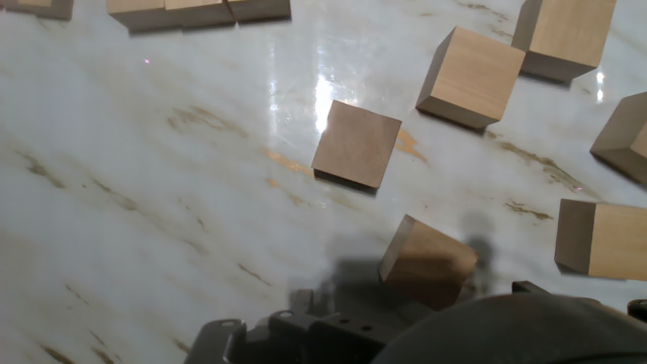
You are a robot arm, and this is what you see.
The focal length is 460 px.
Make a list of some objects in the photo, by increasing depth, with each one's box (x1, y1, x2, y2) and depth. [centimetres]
1. wooden block: [512, 0, 616, 82]; 36.5 cm
2. wooden block: [312, 101, 401, 189]; 36.6 cm
3. wooden block: [417, 27, 524, 128]; 36.6 cm
4. wooden block: [379, 215, 478, 310]; 36.7 cm
5. wooden block: [555, 199, 647, 280]; 37.0 cm
6. wooden block: [590, 92, 647, 183]; 37.9 cm

